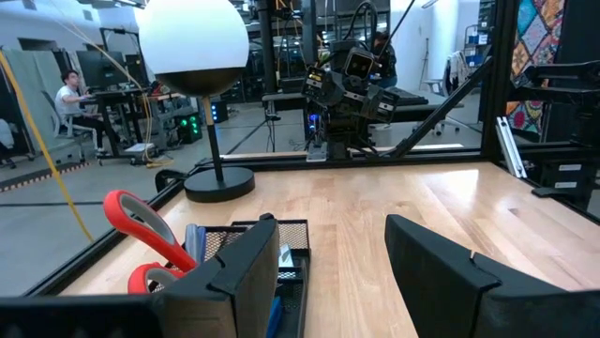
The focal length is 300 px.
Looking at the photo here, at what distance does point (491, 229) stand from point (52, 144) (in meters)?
6.125

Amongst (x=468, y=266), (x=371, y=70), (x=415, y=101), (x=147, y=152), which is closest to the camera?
(x=468, y=266)

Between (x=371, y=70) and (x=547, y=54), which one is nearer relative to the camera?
(x=371, y=70)

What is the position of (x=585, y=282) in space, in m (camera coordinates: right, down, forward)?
(0.309, 0.120, 0.328)

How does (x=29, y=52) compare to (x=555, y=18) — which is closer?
(x=555, y=18)

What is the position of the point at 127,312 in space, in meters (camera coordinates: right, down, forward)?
(-0.020, 0.016, 0.035)

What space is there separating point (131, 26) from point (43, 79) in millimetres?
1615

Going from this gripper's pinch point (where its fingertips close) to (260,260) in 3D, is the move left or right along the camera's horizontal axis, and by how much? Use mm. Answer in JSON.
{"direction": "left", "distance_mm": 21}

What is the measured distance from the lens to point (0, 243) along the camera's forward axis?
2.306 meters

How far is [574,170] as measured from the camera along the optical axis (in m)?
0.699

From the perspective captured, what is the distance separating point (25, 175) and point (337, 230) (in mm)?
5071

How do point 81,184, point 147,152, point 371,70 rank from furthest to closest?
1. point 147,152
2. point 81,184
3. point 371,70

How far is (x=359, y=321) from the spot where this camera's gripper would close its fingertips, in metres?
0.237

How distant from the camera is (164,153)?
4.529 metres

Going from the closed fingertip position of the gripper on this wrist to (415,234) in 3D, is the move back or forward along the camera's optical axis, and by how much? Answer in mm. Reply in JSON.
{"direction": "back", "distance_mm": 23}

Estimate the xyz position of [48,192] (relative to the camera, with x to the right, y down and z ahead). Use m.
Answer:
(-2.864, 0.232, 3.381)

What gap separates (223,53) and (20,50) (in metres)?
5.819

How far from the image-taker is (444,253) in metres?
0.072

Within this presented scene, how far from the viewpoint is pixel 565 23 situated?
9.506 feet

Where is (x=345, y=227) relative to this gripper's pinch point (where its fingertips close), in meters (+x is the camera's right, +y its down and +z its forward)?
(0.058, 0.068, 0.371)

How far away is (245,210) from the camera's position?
1.856ft

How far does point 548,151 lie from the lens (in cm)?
70.0

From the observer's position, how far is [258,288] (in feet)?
0.249

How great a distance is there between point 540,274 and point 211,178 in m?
0.581

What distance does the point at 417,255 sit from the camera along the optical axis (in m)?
0.081

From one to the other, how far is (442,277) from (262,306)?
0.046 meters

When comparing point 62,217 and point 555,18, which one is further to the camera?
point 555,18
